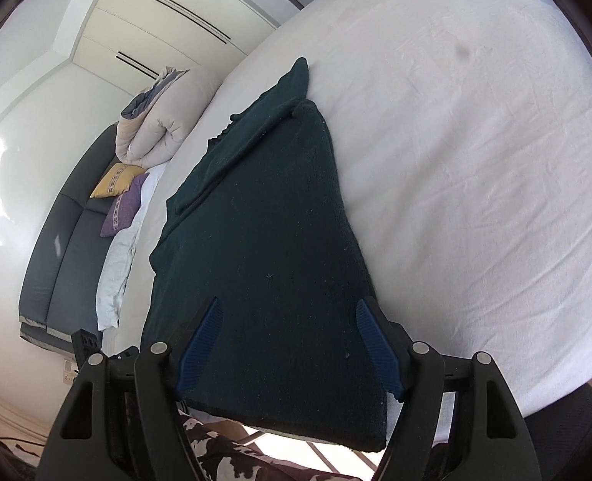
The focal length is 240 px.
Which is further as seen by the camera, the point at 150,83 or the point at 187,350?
the point at 150,83

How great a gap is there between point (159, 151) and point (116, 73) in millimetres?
1780

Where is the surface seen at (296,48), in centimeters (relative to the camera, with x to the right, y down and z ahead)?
(0.7, -58.0, 54.4)

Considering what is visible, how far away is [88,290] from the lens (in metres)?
1.062

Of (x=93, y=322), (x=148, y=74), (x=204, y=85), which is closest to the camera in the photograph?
(x=93, y=322)

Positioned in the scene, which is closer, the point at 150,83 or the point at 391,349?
the point at 391,349

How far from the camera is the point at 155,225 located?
77.2cm

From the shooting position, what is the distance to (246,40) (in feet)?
5.614

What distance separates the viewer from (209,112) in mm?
1059

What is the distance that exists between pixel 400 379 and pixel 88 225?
6.214 ft

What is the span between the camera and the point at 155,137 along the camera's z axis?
1.255m

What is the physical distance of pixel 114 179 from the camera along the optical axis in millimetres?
1309

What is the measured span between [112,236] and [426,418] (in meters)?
1.814

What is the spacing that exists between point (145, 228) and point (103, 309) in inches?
16.55

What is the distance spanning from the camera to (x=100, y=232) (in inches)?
48.73

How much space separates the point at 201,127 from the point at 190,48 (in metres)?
1.700

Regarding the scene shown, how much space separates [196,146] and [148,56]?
7.130 ft

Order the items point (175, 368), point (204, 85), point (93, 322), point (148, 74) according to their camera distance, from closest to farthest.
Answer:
point (175, 368), point (93, 322), point (204, 85), point (148, 74)

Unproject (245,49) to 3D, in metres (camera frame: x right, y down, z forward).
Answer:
(-0.502, -1.964, 1.801)

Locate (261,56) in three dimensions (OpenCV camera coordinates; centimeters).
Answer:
(-17.1, -94.7, 93.5)

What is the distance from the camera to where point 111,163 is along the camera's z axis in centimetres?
147.9

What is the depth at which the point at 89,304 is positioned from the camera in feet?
3.419

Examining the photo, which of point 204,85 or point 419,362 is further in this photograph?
point 204,85
